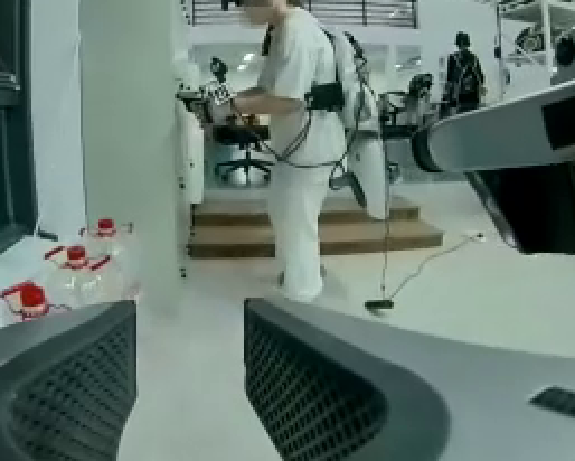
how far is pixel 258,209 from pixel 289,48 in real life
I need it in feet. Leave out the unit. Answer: 5.4
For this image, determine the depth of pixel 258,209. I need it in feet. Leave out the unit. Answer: 9.1
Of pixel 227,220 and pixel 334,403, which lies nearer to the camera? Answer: pixel 334,403
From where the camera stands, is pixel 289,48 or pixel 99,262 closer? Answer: pixel 99,262
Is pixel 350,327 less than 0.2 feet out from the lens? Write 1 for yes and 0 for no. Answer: 0
